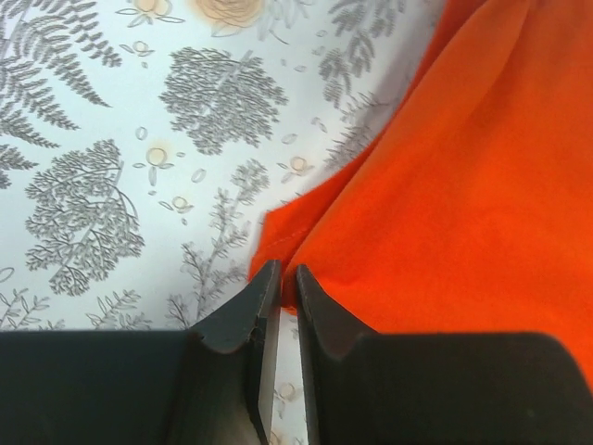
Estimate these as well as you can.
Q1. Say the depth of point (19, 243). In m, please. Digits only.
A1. 0.167

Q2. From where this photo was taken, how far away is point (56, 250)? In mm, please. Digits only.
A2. 170

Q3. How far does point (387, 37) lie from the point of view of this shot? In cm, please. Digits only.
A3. 20.8

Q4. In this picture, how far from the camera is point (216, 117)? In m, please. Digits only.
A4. 0.187

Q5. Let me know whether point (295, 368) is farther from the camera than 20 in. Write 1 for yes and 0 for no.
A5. 0

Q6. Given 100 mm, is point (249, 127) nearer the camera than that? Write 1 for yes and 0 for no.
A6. 0

